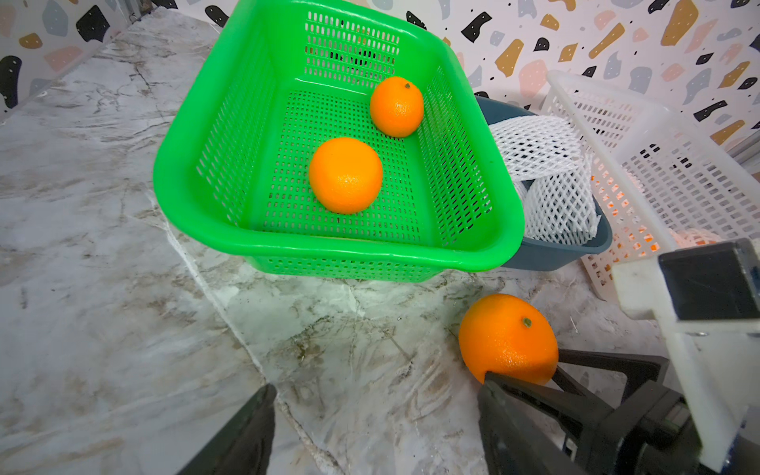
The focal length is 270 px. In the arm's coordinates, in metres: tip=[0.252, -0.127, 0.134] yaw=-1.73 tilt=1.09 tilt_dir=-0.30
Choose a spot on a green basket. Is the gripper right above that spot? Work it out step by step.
Green basket: pixel (297, 65)
Going straight down, the gripper lands at: (331, 420)
Offset right in the image: about -0.087 m
Offset up in the image: about 0.393 m
Image right, in the arm's axes = (cos(yaw), sin(yaw)) = (cos(-1.73), sin(-1.73)) = (-0.159, -0.987)
Image up, in the arm's axes = (-sin(yaw), cos(yaw)) = (0.987, -0.159)
Move = offset right * image right + offset up * image up = -0.087 * (-0.159, -0.987) + 0.393 * (0.987, -0.159) = (0.402, 0.023) m
New position = tip + move = (0.252, -0.127) + (0.402, 0.023) = (0.654, -0.104) m
Distance to move = sqrt(0.402^2 + 0.023^2) = 0.403 m
Lined up (within 0.02 m)? 0.403 >= 0.02, so no
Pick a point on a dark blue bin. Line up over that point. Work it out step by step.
Dark blue bin: pixel (539, 261)
Going straight down, the gripper lands at: (331, 420)
Offset right in the image: about 0.206 m
Offset up in the image: about 0.136 m
Image right, in the arm's axes = (cos(yaw), sin(yaw)) = (cos(-1.73), sin(-1.73)) = (-0.159, -0.987)
Image up, in the arm's axes = (-sin(yaw), cos(yaw)) = (0.987, -0.159)
Move = offset right * image right + offset up * image up = 0.206 * (-0.159, -0.987) + 0.136 * (0.987, -0.159) = (0.101, -0.225) m
New position = tip + move = (0.252, -0.127) + (0.101, -0.225) = (0.353, -0.352) m
Distance to move = sqrt(0.101^2 + (-0.225)^2) = 0.247 m
Already lined up (within 0.02 m)? 0.247 >= 0.02, so no
